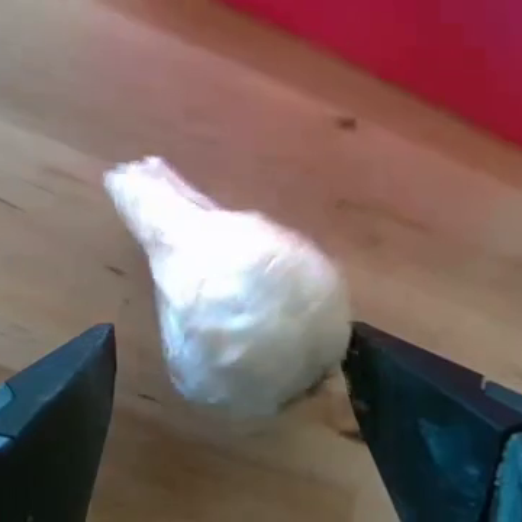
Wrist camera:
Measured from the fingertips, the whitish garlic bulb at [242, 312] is 2 centimetres away.
